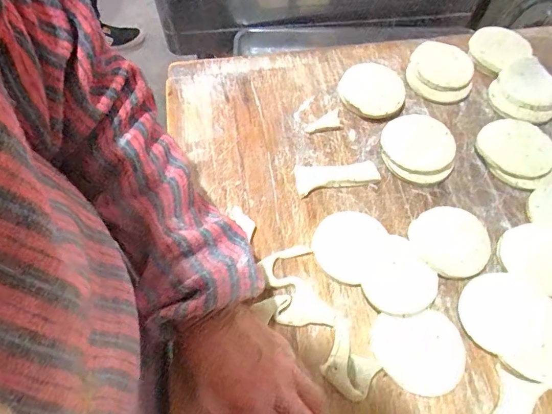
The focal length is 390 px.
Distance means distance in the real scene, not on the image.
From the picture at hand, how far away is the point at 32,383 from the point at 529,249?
418 mm

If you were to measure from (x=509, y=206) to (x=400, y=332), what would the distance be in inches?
7.50

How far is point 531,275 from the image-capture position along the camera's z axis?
0.371 m

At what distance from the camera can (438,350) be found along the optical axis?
34.7cm

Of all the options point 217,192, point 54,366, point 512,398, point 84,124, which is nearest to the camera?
point 54,366

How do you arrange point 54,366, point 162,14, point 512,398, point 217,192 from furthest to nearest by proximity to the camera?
point 162,14 → point 217,192 → point 512,398 → point 54,366

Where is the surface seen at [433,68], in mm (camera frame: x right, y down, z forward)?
(195, -172, 479)

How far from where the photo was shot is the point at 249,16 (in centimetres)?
92.1

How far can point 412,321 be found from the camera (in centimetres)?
35.3

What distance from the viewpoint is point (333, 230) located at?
0.399 m

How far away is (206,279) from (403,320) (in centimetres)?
19.4

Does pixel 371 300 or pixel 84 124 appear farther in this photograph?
pixel 371 300

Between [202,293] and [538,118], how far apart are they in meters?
0.451

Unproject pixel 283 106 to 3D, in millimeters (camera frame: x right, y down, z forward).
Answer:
(10, -127, 487)

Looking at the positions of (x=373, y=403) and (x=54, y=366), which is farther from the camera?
(x=373, y=403)

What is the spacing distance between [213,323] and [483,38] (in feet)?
1.606

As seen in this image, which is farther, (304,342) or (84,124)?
(304,342)

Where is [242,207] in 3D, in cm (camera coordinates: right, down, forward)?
(-3.7, 0.1, 41.6)

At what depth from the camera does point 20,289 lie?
0.133 meters

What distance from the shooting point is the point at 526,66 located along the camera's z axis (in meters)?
0.487

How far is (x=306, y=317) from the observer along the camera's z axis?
1.179 ft

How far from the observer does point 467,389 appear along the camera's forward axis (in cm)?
34.0

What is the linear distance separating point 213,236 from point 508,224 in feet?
1.025
